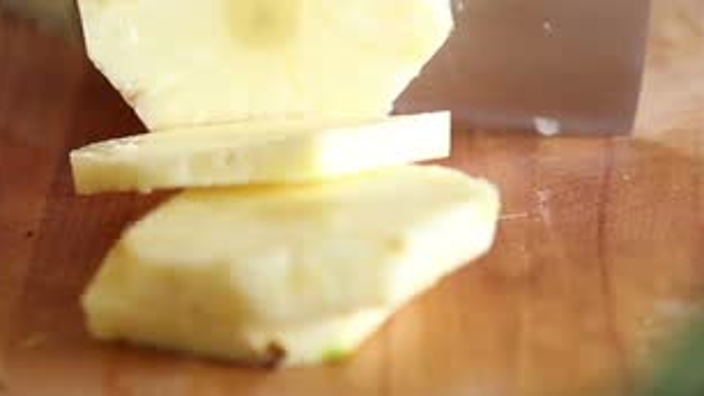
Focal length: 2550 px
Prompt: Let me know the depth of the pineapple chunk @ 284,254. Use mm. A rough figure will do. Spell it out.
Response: Five hundred thirty-one millimetres

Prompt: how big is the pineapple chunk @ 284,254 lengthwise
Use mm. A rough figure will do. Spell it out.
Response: Ninety millimetres

